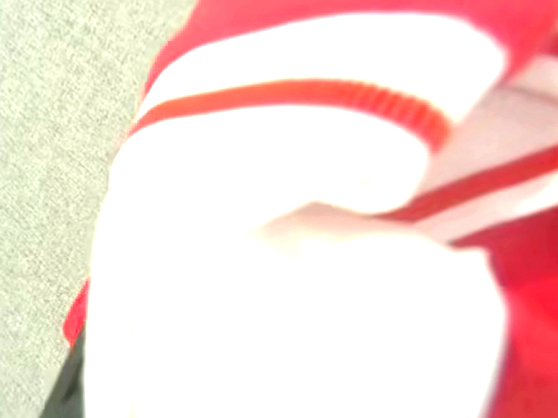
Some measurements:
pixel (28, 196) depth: 24.9cm
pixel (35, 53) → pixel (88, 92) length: 4.3cm
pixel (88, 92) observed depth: 24.3cm
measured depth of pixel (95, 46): 24.8cm
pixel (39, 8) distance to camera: 27.0cm
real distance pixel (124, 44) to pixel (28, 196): 7.3cm
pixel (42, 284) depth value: 23.7cm
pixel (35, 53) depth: 26.4cm
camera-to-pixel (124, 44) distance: 24.0cm
